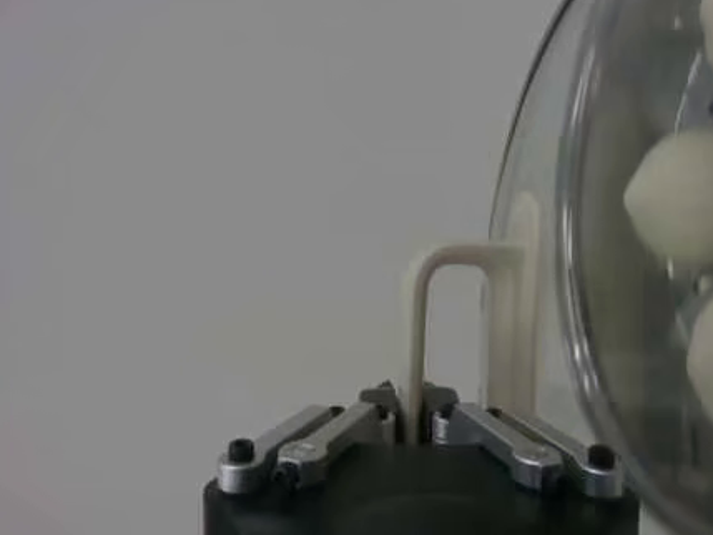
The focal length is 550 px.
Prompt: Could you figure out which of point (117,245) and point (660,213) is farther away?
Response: Point (117,245) is deeper.

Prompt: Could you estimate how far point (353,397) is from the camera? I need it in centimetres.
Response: It's 56.7 cm away.

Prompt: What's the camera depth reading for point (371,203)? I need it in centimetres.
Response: About 56.8 cm.

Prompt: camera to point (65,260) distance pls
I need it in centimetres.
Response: Close to 57.5 cm.

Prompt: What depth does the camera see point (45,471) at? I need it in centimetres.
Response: The depth is 57.9 cm.

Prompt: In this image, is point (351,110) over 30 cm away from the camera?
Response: Yes.

